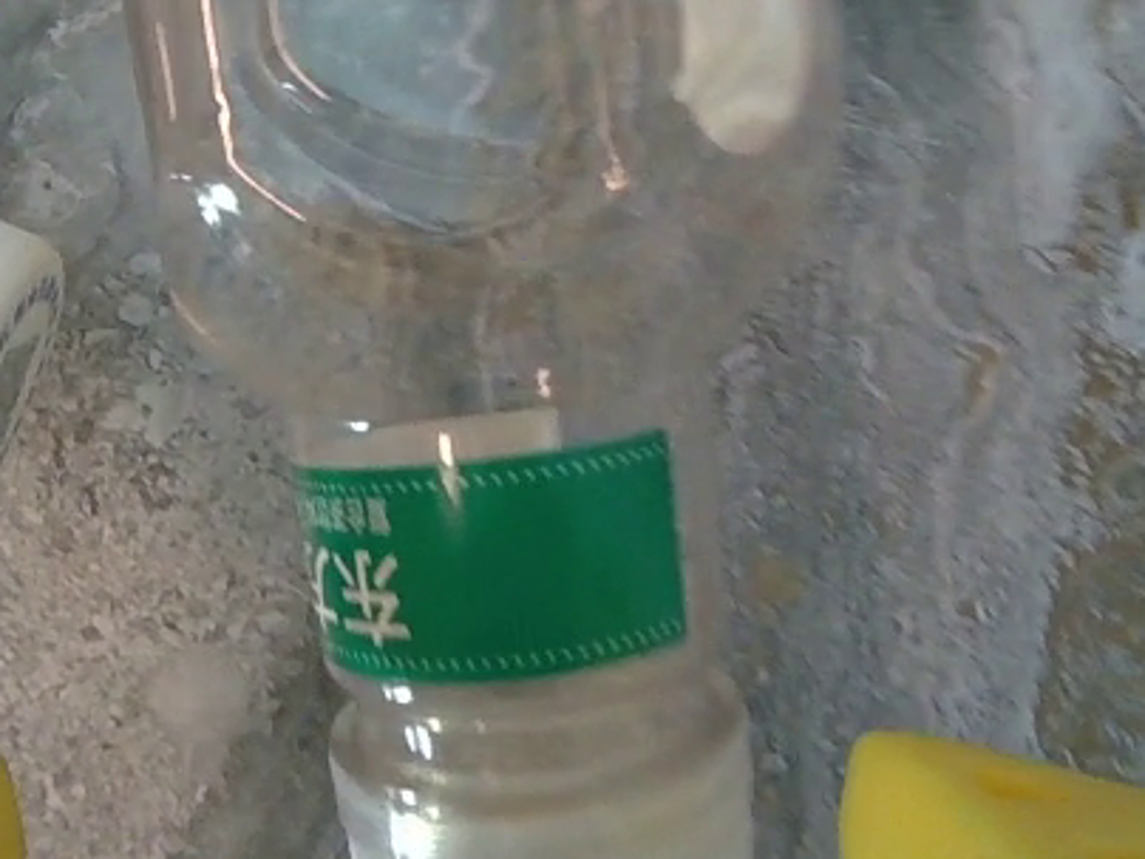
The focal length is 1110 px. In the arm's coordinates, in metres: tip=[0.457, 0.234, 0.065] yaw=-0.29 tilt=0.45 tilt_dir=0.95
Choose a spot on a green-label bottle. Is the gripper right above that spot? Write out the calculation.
Green-label bottle: at (486, 548)
Where the gripper would land: (428, 789)
Gap right in the picture ≈ 0.004 m
Gap up in the picture ≈ 0.021 m
Picture right, in the arm's axes = (cos(yaw), sin(yaw)) = (cos(-0.29), sin(-0.29)) = (0.958, -0.286)
Picture up, in the arm's axes = (-sin(yaw), cos(yaw)) = (0.286, 0.958)
Move = gap right × picture right + gap up × picture up = 0.004 × (0.958, -0.286) + 0.021 × (0.286, 0.958) = (0.010, 0.019) m
Target = tip + move = (0.457, 0.234) + (0.010, 0.019) = (0.467, 0.253) m
Distance to move = √(0.010² + 0.019²) = 0.021 m
Lined up (within 0.02 m)? 0.021 ≥ 0.02, so no
